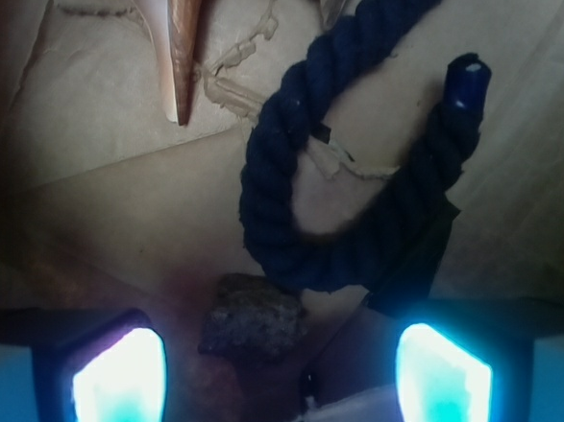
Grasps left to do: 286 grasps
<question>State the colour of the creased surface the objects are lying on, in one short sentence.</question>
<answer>The surface is beige.</answer>
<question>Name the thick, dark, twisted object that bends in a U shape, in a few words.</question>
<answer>A thick piece of rope</answer>
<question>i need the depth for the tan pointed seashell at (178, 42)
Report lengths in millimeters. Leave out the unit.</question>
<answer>93</answer>
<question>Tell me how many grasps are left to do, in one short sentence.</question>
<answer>There are 286 grasps left to do.</answer>
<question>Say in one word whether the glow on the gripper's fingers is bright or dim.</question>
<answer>Bright</answer>
